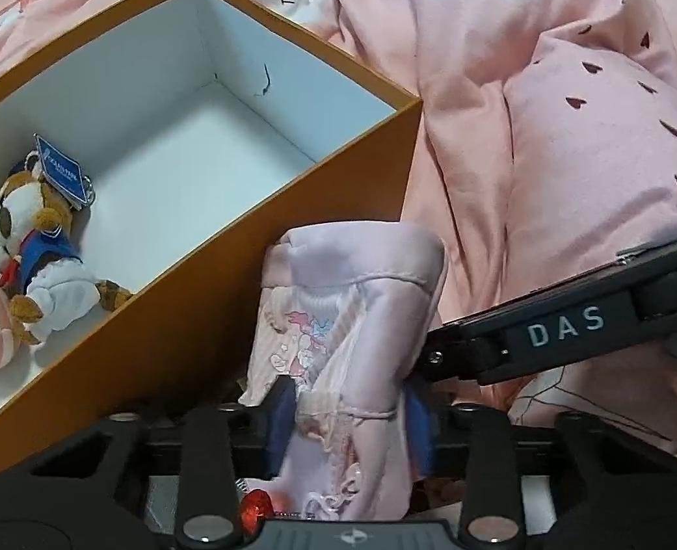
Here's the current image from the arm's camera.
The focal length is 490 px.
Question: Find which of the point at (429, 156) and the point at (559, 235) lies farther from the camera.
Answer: point at (429, 156)

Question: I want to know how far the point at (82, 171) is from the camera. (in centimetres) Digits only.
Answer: 34.0

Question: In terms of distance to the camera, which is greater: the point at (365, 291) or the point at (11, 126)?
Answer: point at (11, 126)

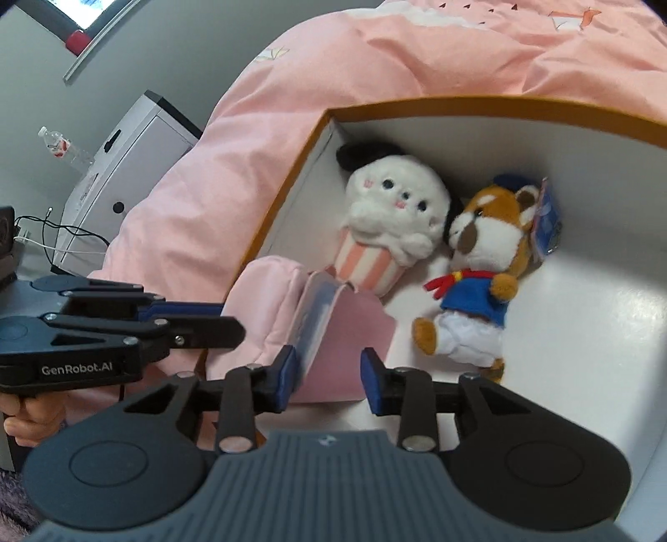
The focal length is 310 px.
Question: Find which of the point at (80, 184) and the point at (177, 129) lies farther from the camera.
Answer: point at (80, 184)

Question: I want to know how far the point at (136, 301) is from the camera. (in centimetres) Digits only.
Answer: 17.0

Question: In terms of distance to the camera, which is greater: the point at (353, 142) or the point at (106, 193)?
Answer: point at (106, 193)

